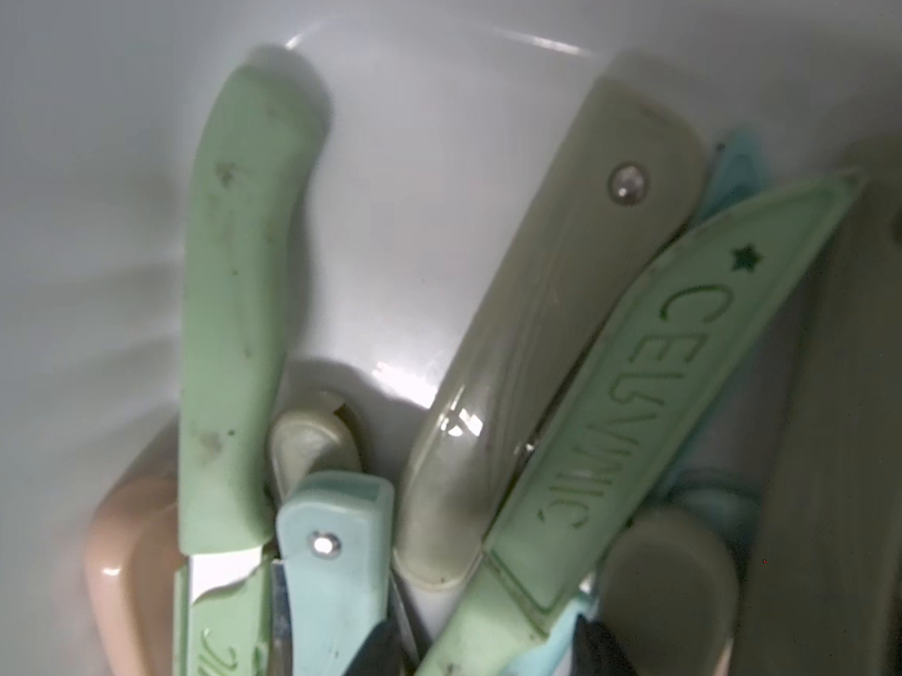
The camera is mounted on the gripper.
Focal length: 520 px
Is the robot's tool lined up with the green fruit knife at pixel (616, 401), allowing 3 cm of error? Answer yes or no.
no
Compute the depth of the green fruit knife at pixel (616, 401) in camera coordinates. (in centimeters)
The depth is 7.8 cm.
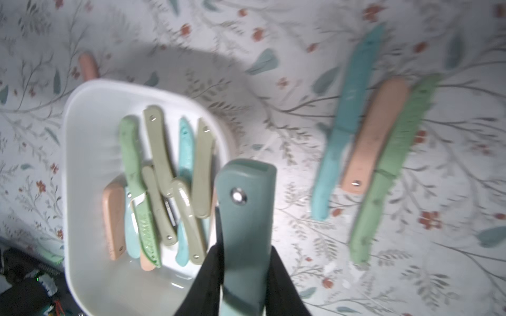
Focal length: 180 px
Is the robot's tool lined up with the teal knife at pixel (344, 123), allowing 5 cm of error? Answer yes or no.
no
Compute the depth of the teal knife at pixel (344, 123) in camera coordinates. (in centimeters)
The depth is 16.4 cm.
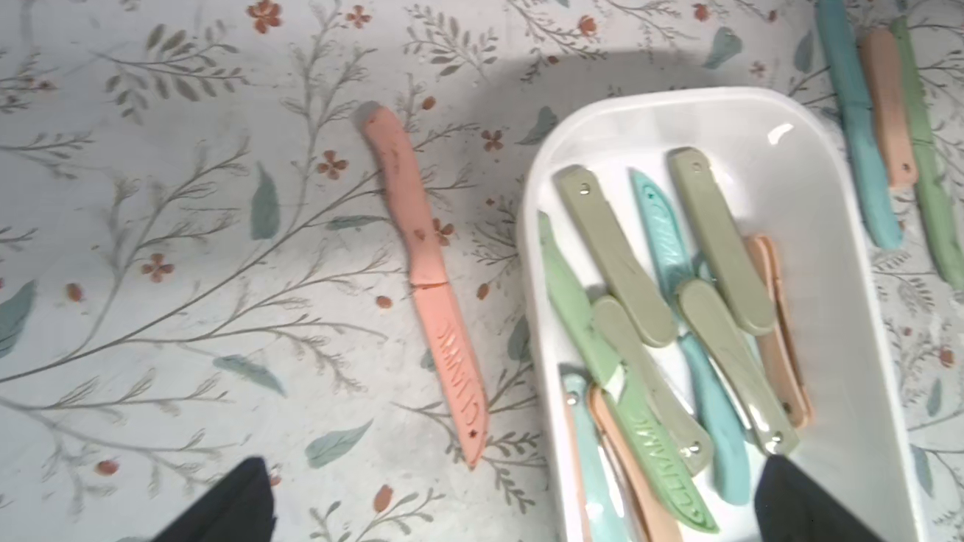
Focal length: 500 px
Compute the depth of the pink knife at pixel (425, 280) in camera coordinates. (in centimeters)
The depth is 24.1 cm.
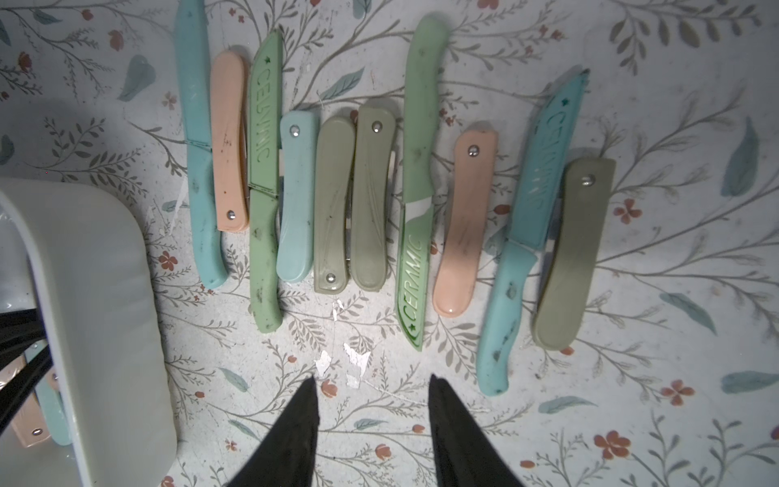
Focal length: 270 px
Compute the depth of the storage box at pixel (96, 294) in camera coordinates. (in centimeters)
The depth is 15.9 cm.
